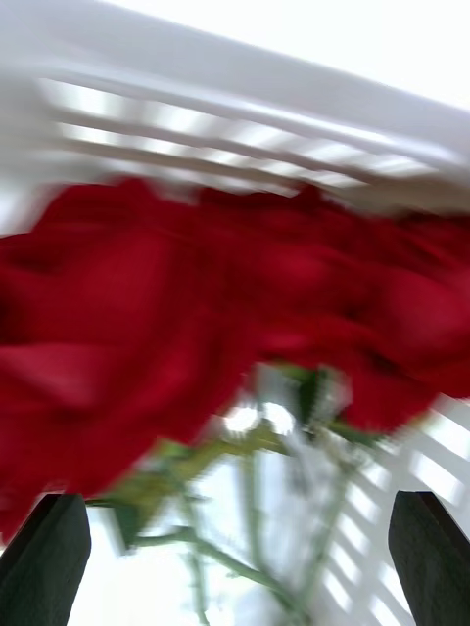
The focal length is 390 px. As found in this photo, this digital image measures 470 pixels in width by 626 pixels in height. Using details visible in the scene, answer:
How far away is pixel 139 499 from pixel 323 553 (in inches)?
5.71

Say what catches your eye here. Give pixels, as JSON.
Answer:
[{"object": "red flowers", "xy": [176, 323]}]

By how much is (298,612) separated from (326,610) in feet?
0.07

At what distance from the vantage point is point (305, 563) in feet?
0.86

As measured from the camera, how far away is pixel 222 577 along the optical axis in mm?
247

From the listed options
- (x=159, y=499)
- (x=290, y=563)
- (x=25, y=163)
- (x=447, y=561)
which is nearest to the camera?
(x=447, y=561)

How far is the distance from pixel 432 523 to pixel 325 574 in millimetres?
234

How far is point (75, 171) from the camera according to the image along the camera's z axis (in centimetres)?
15.8

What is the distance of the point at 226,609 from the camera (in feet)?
0.84

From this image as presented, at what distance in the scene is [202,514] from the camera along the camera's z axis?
0.23m

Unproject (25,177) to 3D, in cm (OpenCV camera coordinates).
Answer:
(-8.2, -5.5, 15.4)

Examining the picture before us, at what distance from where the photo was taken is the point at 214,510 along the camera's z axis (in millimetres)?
233

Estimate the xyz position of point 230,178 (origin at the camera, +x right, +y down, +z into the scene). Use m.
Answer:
(0.000, -0.062, 0.174)

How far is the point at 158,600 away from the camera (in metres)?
0.24

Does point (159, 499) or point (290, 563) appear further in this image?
point (290, 563)

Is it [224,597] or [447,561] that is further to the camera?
[224,597]

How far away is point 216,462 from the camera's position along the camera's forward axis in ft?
0.71

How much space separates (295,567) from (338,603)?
4.0 cm
